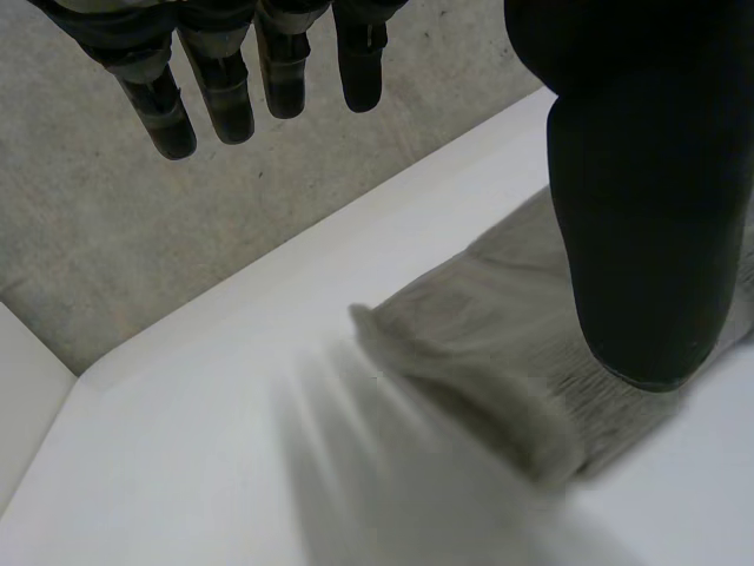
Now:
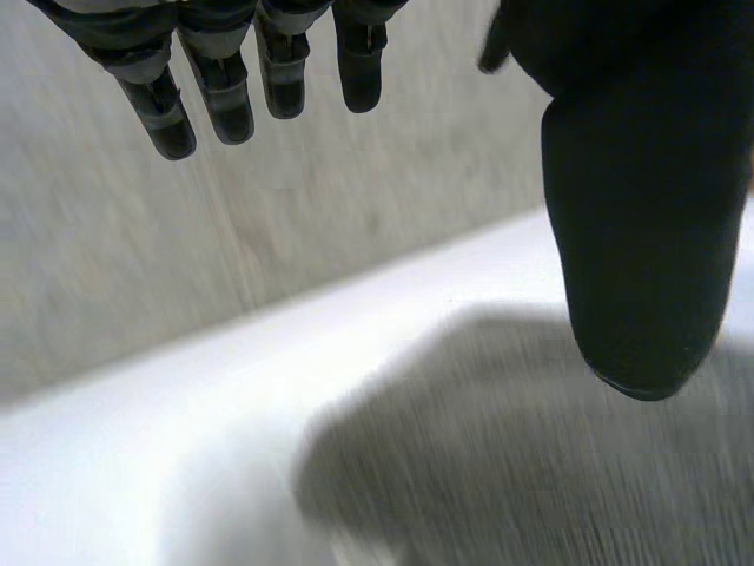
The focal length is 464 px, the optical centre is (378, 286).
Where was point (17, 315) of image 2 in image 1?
[240, 190]
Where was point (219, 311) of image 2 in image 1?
[386, 165]
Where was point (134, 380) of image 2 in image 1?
[340, 224]
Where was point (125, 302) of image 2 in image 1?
[313, 168]
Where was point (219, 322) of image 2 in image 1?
[387, 174]
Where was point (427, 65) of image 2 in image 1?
out of view
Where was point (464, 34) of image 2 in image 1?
out of view
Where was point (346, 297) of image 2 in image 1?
[496, 129]
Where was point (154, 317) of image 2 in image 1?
[337, 178]
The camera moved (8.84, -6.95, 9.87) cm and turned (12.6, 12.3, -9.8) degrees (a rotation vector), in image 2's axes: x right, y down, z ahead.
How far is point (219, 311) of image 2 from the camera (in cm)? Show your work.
In image 1: (386, 165)
Lens distortion: small
With the camera's turn undone = (386, 165) rotated by (-12.6, -12.3, 9.8) degrees = (298, 263)
Disparity in x = 298 - 219 = 79 px
Pixels from centre = 298 - 378 = -80 px
Depth = (focal length × move right - pixels from centre × move ahead) / disparity = (464 × 8.84 - (-80) × 9.87) / 79 = (4101.76 - (-789.6)) / 79 = 4891.36 / 79 = 61.9 cm
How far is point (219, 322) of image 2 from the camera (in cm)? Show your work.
In image 1: (387, 174)
Lens distortion: small
With the camera's turn undone = (387, 174) rotated by (-12.6, -12.3, 9.8) degrees = (298, 272)
Disparity in x = 298 - 219 = 79 px
Pixels from centre = 298 - 378 = -80 px
Depth = (focal length × move right - pixels from centre × move ahead) / disparity = (464 × 8.84 - (-80) × 9.87) / 79 = (4101.76 - (-789.6)) / 79 = 4891.36 / 79 = 61.9 cm
